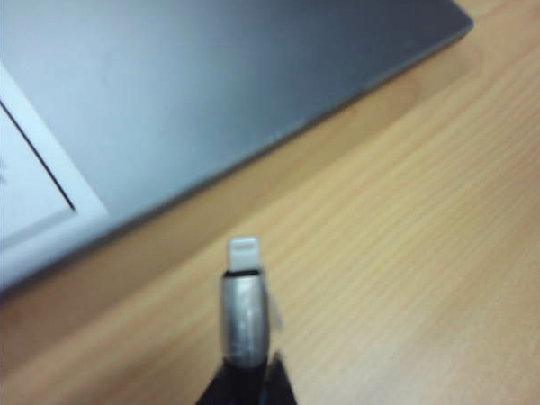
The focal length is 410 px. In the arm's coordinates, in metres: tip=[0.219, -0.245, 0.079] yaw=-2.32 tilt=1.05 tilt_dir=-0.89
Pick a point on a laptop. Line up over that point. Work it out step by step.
Laptop: at (139, 91)
Spot straight below the gripper: (252, 368)
Gap right in the image ≈ -0.046 m
Gap up in the image ≈ 0.096 m
Image right, in the arm's axes = (cos(yaw), sin(yaw)) = (cos(-2.32), sin(-2.32)) = (-0.681, -0.732)
Image up, in the arm's axes = (-sin(yaw), cos(yaw)) = (0.732, -0.681)
Move = gap right · image right + gap up · image up = -0.046 · (-0.681, -0.732) + 0.096 · (0.732, -0.681) = (0.102, -0.032) m
New position = tip + move = (0.219, -0.245) + (0.102, -0.032) = (0.321, -0.277) m
Length of the move = √(0.102² + (-0.032)²) = 0.107 m
Lined up before the move (within 0.02 m)? 0.107 ≥ 0.02, so no
